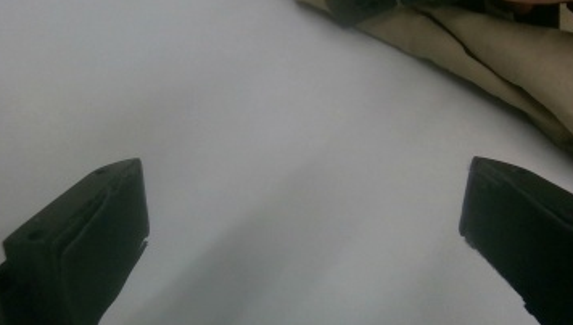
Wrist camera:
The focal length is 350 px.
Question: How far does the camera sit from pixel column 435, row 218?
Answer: 17.3 centimetres.

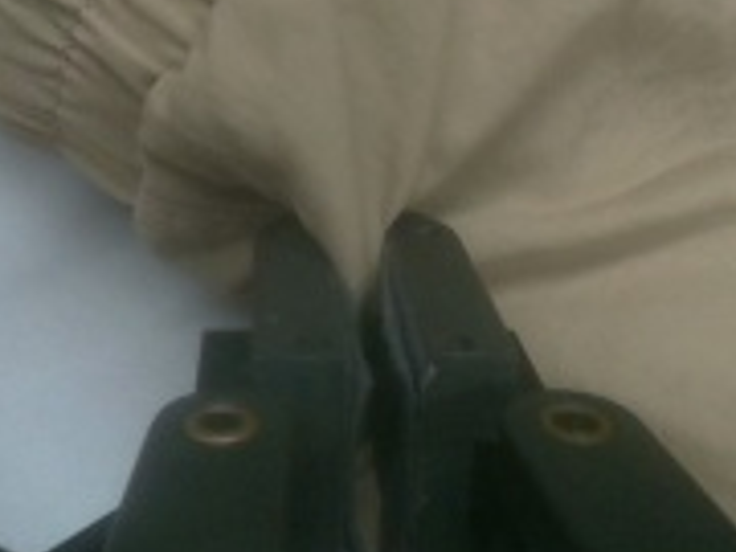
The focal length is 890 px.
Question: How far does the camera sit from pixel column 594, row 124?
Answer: 13.4 centimetres.

